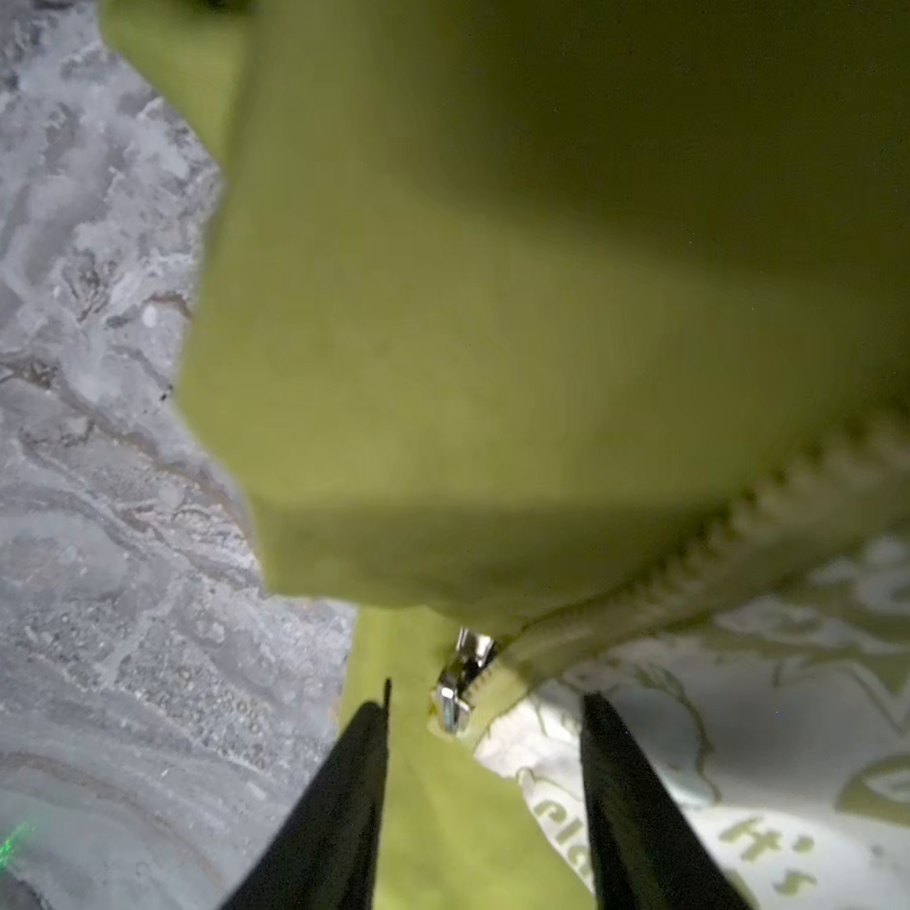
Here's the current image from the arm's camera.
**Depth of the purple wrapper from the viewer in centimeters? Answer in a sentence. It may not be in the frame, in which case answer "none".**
none

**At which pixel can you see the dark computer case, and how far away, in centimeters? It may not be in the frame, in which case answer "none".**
none

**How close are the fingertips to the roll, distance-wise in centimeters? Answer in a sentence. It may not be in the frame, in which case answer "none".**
none

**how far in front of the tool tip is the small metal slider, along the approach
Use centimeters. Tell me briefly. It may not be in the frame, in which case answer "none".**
Roughly 2.3 centimeters ahead of the tips.

